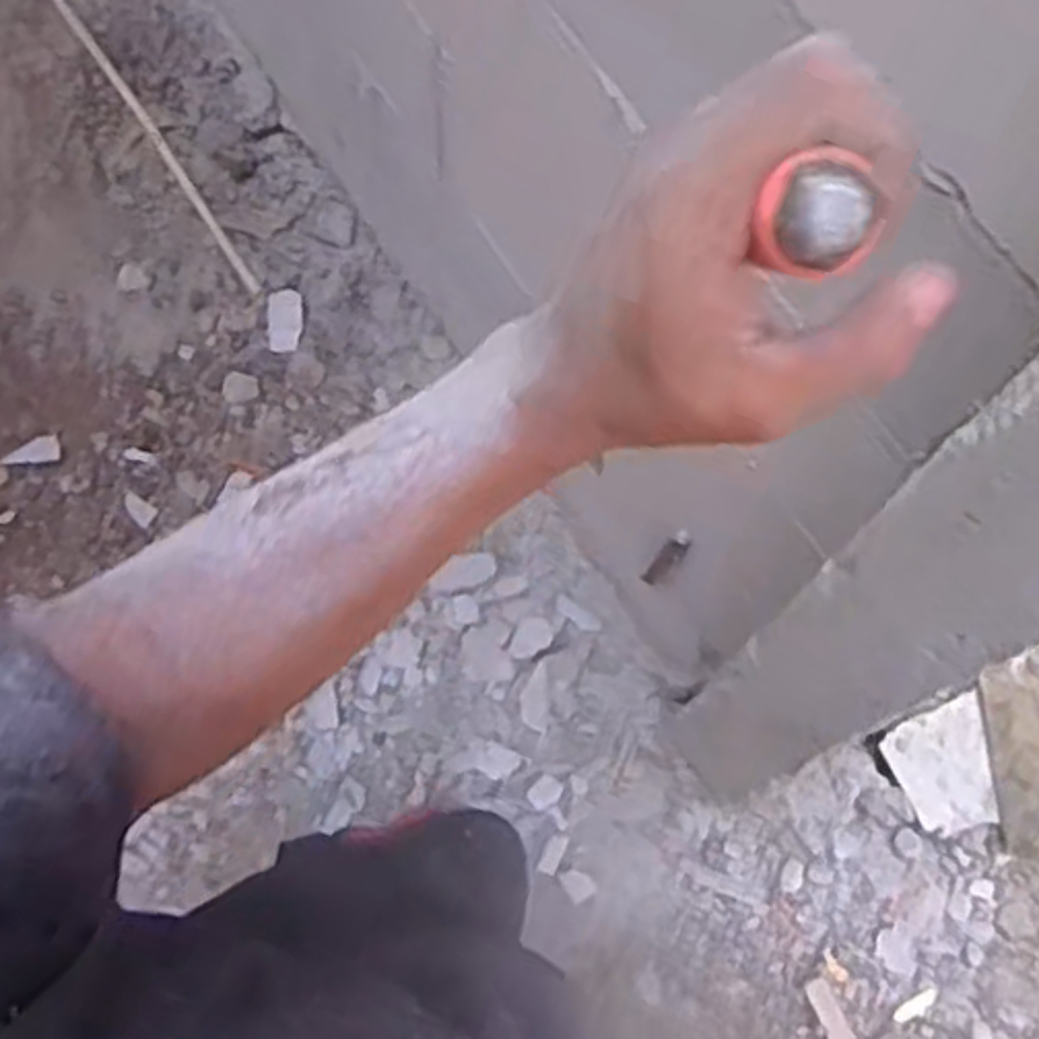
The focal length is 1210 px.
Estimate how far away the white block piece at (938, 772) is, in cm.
149.6
